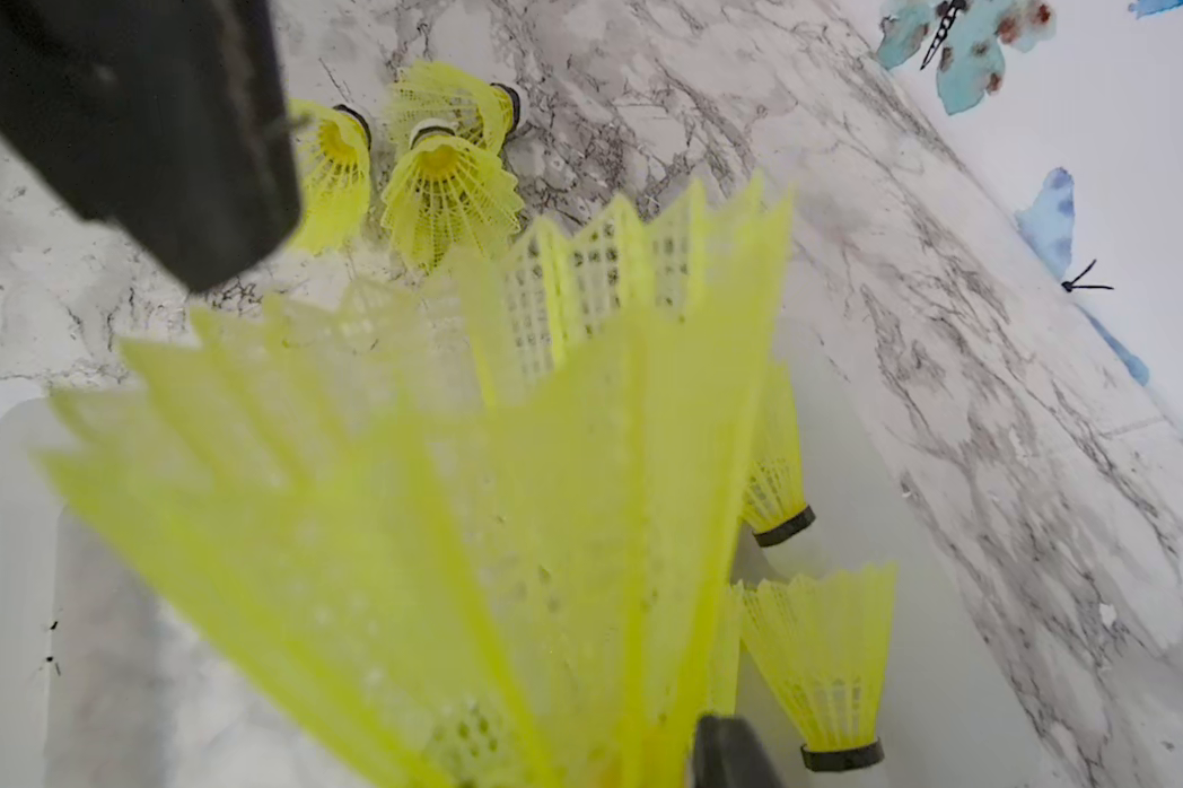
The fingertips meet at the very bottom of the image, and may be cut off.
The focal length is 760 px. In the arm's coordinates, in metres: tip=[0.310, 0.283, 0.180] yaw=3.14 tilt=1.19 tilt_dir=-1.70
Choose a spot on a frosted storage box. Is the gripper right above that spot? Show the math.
Frosted storage box: at (141, 720)
Where the gripper would land: (579, 771)
Error right in the picture ≈ -0.084 m
Error up in the picture ≈ 0.041 m
Picture right, in the arm's axes = (cos(yaw), sin(yaw)) = (cos(3.14), sin(3.14)) = (-1.000, 0.002)
Picture up, in the arm's axes = (-sin(yaw), cos(yaw)) = (-0.002, -1.000)
Move = error right × picture right + error up × picture up = -0.084 × (-1.000, 0.002) + 0.041 × (-0.002, -1.000) = (0.084, -0.041) m
Target = tip + move = (0.310, 0.283) + (0.084, -0.041) = (0.394, 0.242) m
Length of the move = √(0.084² + (-0.041)²) = 0.093 m
Lined up (within 0.02 m)? 0.093 ≥ 0.02, so no
